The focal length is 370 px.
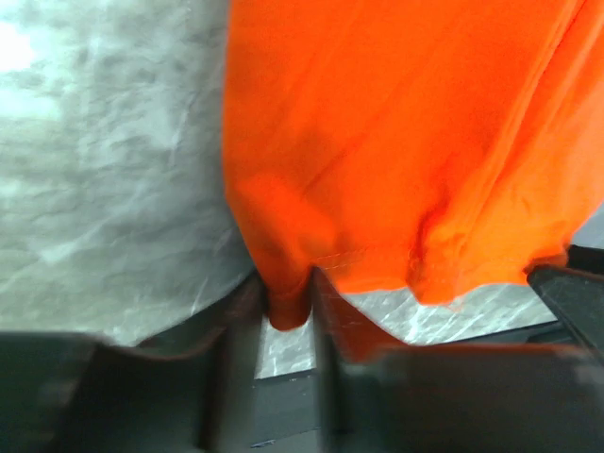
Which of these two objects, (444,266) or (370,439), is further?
(444,266)

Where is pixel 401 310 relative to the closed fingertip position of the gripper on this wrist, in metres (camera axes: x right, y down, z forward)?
(0.063, 0.028, 0.060)

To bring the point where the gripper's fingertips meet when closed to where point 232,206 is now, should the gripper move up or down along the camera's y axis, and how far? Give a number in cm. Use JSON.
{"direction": "up", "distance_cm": 2.5}

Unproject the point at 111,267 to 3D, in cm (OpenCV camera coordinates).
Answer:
(-6.3, 1.3, 12.3)

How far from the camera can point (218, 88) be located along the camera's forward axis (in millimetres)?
101

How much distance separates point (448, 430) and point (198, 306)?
132 mm

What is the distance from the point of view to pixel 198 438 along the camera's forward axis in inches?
2.81

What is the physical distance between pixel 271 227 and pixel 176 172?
3.6 centimetres

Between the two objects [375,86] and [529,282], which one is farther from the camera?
[529,282]

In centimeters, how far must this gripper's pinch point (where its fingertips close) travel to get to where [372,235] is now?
4.0

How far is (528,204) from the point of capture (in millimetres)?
178

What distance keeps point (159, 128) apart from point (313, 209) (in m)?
0.060

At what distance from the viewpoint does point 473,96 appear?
0.431 feet

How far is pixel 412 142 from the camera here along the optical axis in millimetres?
136

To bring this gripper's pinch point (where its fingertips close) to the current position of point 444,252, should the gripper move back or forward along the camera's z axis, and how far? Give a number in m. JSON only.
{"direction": "forward", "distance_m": 0.020}

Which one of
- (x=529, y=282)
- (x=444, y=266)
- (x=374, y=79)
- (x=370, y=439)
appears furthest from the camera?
(x=529, y=282)

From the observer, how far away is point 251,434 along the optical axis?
23.1cm

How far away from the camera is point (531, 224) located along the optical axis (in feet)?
0.611

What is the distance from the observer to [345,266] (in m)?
0.158

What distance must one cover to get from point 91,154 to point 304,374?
0.166 meters

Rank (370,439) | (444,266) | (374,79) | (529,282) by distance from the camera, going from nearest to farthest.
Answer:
1. (370,439)
2. (374,79)
3. (444,266)
4. (529,282)

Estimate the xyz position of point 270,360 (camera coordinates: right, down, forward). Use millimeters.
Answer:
(-16, 69, 192)

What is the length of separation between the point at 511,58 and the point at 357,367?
0.425ft

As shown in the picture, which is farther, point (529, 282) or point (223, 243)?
point (529, 282)

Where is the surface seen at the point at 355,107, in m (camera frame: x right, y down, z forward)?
(0.018, -0.039, 0.119)

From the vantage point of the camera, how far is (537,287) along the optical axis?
0.194 m
